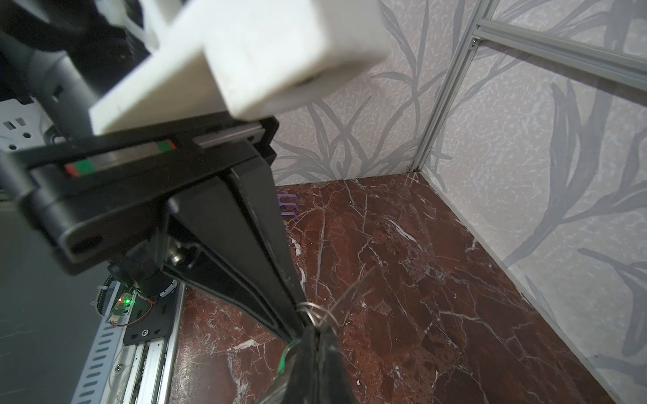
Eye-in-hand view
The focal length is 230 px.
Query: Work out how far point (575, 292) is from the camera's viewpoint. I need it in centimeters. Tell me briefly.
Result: About 45.0 centimetres.
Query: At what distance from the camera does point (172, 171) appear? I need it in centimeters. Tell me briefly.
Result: About 8.1 centimetres from the camera.
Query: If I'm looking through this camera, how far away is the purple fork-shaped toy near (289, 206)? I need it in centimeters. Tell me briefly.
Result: Estimated at 62.0 centimetres.
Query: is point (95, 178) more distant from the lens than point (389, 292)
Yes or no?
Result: no
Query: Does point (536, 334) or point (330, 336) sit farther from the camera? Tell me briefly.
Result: My answer is point (536, 334).
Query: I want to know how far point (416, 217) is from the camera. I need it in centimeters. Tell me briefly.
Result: Depth: 64.2 centimetres.
